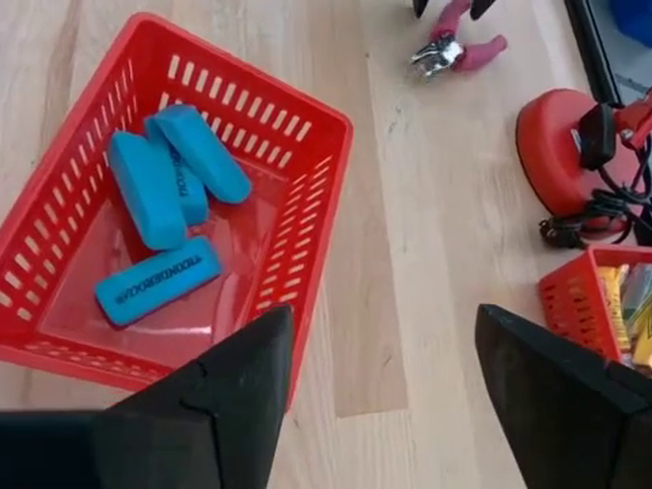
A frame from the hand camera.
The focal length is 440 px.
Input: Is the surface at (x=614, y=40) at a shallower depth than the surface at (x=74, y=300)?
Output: No.
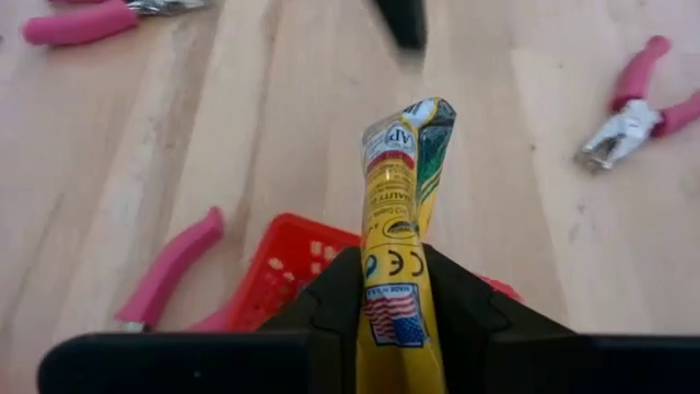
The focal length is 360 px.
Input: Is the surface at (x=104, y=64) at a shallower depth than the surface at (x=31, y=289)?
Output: No.
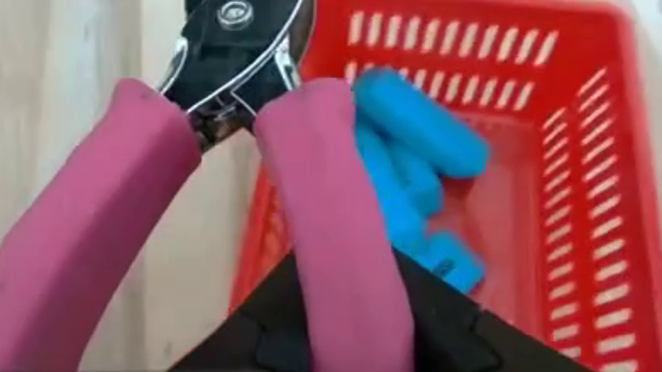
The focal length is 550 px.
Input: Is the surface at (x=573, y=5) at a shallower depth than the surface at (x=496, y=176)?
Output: Yes.
